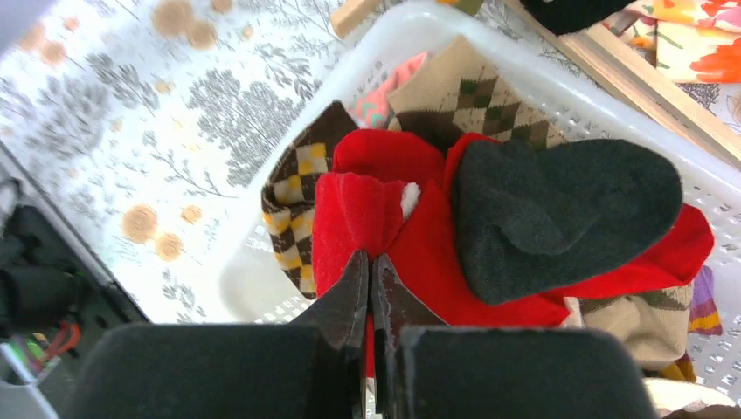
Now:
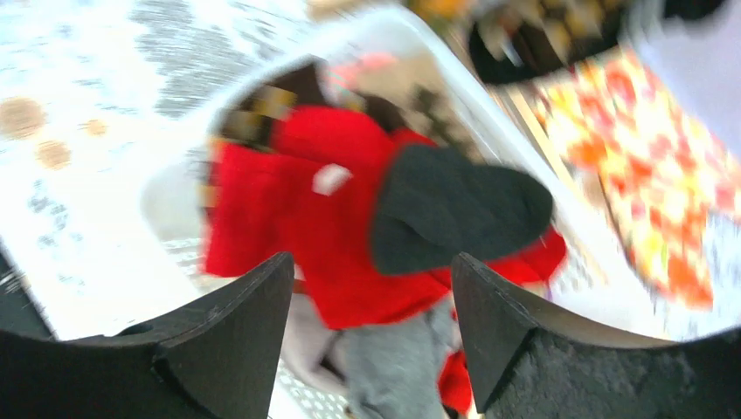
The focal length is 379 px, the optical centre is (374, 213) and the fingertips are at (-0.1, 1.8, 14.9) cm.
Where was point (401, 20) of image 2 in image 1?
[420, 13]
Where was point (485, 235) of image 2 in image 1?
[594, 237]
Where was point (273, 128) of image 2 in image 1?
[318, 182]
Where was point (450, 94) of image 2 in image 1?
[498, 75]
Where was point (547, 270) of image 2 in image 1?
[687, 267]
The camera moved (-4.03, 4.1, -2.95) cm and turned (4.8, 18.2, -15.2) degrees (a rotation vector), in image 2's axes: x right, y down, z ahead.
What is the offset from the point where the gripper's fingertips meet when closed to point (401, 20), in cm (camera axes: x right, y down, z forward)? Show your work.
In image 1: (420, 13)
Lens distortion: small
With the camera's turn undone = (420, 13) rotated by (-4.8, -18.2, 15.2) degrees = (345, 56)
Disparity in x = 345 - 401 = -56 px
Pixels from centre = 345 - 374 = -29 px
Depth = (focal length · move right - pixels from centre · move ahead) / disparity = (379 · (-4.03) - (-29) · (-2.95)) / (-56) = (-1527.37 - 85.55) / (-56) = -1612.92 / (-56) = 28.8 cm
Right of the camera ≈ 2.1 cm
Down from the camera ≈ -14.8 cm
From the fingertips = (right, down, depth) - fingertips = (2.1, -14.8, 28.8) - (-0.1, 1.8, 14.9) = (2.2, -16.6, 13.9) cm
Between the fingers? no
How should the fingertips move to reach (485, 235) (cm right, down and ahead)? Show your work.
In image 1: (594, 237)
Lens distortion: small
With the camera's turn undone = (594, 237) rotated by (-4.8, -18.2, 15.2) degrees = (441, 301)
Disparity in y = 301 - 235 = 66 px
Pixels from centre = 301 - 213 = 88 px
Depth = (focal length · move down - pixels from centre · move ahead) / disparity = (379 · 4.1 - 88 · (-2.95)) / 66 = (1553.9 - (-259.6)) / 66 = 1813.5 / 66 = 27.5 cm
Right of the camera = (x - centre x) · depth / focal length = (485 - 374) · 27.5 / 379 = 8.1 cm
Down from the camera = (y - centre y) · depth / focal length = (235 - 213) · 27.5 / 379 = 1.6 cm
From the fingertips = (right, down, depth) - fingertips = (8.1, 1.6, 27.5) - (-0.1, 1.8, 14.9) = (8.2, -0.2, 12.6) cm
Between the fingers? no
